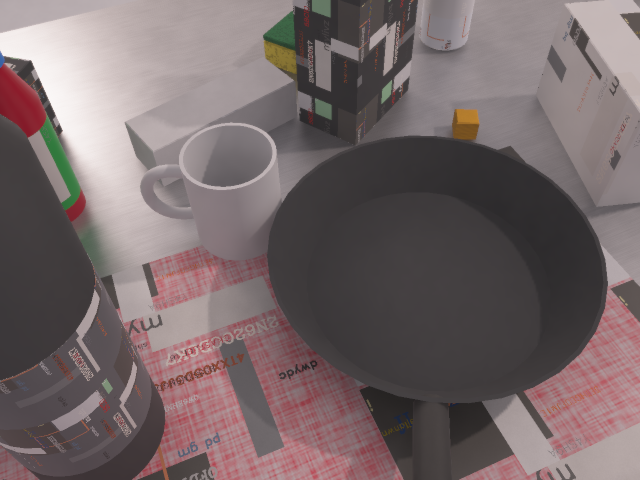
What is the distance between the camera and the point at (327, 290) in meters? 0.468 meters.
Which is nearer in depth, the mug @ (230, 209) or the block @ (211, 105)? The mug.
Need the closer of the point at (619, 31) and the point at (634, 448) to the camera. The point at (634, 448).
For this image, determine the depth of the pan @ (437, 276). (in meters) 0.475 meters.
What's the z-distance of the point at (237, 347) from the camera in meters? 0.443 meters.
